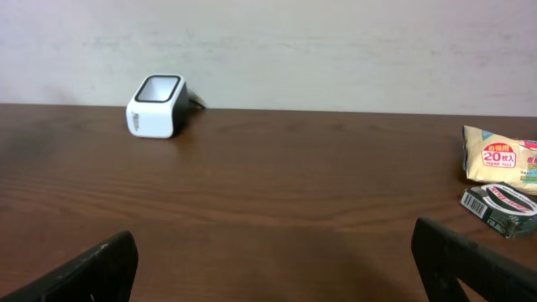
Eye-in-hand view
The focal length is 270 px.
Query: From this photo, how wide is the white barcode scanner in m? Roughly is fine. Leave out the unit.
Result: 0.12
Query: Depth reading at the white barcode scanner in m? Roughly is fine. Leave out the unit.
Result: 0.48
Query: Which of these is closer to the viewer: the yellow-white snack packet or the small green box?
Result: small green box
